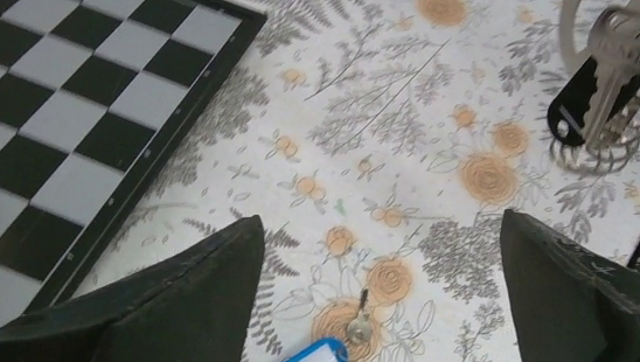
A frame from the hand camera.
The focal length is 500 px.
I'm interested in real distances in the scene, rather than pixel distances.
**Find the distance between the point at (516, 299) and the point at (176, 122).**
about 0.257 m

**How far is the point at (381, 69) beyond the point at (367, 278) as seen from the camera?**
about 0.081 m

**What is the depth value of the point at (593, 105)?**
about 0.317 m

**i need the depth for the point at (410, 168)**
about 0.345 m

**What's the depth of the point at (516, 299) in this frame?**
about 0.128 m

**Straight-line distance, the point at (367, 278) to the point at (535, 168)?**
about 0.150 m

**Checking: how far is the point at (176, 122) from my camera right now?**
about 0.331 m

**For this image, determine the depth of the point at (535, 168).**
about 0.349 m

